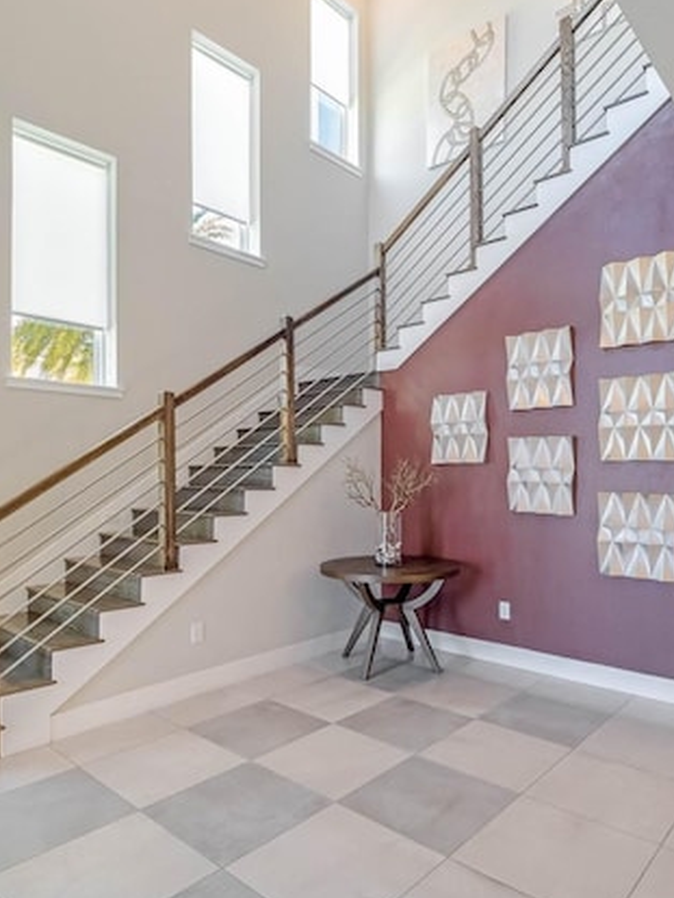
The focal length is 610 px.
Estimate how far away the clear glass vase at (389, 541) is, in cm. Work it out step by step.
Edges: (389, 510), (387, 566)
Actual size: about 40.2 cm
Size in pixels = sqrt((389 - 387)^2 + (566 - 510)^2) = 56 px
Depth = focal length * actual size / size in pixels = 610 * 40.2 / 56 = 437.9 cm
